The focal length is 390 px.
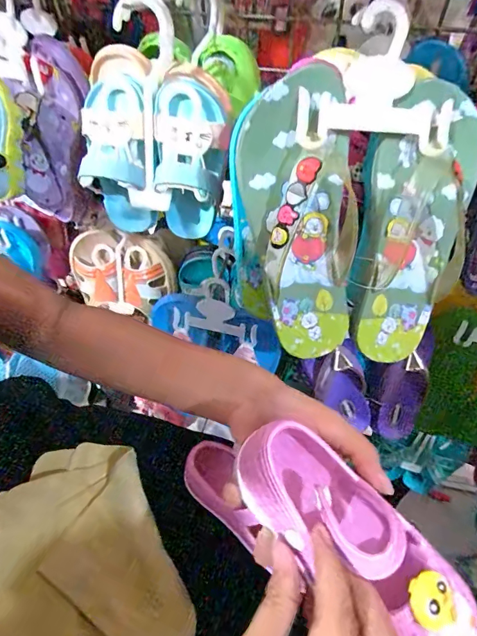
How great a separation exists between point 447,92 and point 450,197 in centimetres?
7.4

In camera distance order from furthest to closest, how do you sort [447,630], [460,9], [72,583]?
[460,9], [72,583], [447,630]

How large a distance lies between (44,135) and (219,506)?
1.378ft

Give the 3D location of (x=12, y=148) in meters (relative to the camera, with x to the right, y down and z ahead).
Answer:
(-0.224, -0.168, 0.396)

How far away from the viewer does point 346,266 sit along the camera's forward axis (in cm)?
31.6

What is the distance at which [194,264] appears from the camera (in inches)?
21.74

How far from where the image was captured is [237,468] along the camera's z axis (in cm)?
22.9

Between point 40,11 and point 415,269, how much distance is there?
48.5 centimetres

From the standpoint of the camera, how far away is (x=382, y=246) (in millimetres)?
314

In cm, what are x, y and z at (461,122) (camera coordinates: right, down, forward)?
(16.4, -14.3, 28.7)

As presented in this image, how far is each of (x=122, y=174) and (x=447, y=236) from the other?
28.4 cm

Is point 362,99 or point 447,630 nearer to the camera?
point 447,630

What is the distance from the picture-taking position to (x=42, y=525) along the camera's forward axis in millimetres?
326

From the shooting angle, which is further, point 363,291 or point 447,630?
point 363,291

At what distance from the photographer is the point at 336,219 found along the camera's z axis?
12.09 inches

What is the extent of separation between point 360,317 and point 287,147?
14.6cm

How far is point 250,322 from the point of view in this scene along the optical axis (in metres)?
0.489

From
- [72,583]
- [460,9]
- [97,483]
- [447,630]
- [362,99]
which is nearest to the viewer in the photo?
[447,630]

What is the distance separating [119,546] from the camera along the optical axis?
1.076 feet

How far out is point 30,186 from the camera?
0.464 metres

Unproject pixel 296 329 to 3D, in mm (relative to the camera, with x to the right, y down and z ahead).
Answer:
(49, 10, 325)

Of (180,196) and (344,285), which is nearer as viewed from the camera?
(344,285)

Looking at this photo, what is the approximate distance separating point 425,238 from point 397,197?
42mm
